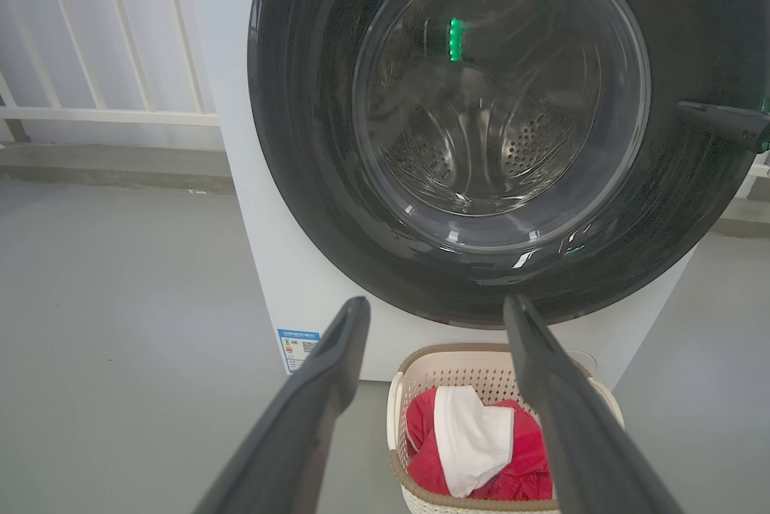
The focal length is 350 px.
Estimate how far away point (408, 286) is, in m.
0.470
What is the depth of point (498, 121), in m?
0.415
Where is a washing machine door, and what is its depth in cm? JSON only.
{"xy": [301, 178], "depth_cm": 39.6}
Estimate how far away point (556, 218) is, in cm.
45.4
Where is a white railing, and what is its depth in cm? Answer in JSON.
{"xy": [87, 113], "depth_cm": 130.7}
